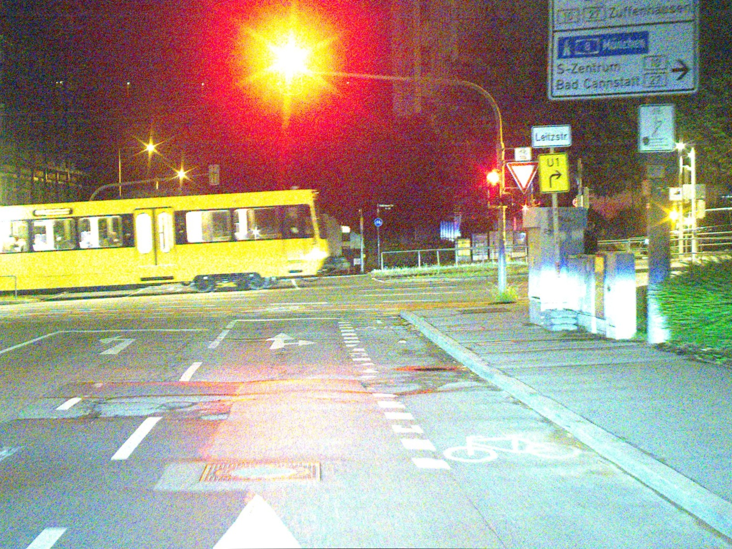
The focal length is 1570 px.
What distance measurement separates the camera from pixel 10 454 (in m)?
11.9

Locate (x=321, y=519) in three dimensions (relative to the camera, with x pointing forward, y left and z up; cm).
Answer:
(887, 25, -138)

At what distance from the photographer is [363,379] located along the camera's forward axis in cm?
1799

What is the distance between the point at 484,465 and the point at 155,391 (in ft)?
20.4

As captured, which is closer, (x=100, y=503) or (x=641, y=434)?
(x=100, y=503)

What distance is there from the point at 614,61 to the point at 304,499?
1183cm

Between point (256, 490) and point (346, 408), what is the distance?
4.79 meters

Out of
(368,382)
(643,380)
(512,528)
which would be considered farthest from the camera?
(368,382)

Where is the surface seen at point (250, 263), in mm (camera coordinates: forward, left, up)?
(55050, 4052, 371)

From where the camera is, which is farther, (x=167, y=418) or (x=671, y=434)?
(x=167, y=418)

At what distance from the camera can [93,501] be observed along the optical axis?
947 centimetres

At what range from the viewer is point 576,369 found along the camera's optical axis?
56.7ft

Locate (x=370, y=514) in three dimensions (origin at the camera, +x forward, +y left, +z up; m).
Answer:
(8.94, -0.02, -1.36)

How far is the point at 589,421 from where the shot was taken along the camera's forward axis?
12.6 meters

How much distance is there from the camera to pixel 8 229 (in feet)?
179

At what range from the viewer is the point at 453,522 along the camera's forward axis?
348 inches

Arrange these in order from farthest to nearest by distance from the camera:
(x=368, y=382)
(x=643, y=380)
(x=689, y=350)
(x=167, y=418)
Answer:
(x=689, y=350) → (x=368, y=382) → (x=643, y=380) → (x=167, y=418)

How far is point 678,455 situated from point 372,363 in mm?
9700

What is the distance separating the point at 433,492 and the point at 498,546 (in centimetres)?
171

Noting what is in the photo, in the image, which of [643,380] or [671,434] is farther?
[643,380]

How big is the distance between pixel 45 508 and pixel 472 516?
2.52 m

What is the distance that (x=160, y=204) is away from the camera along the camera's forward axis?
181 ft

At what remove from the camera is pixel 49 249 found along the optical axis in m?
55.6
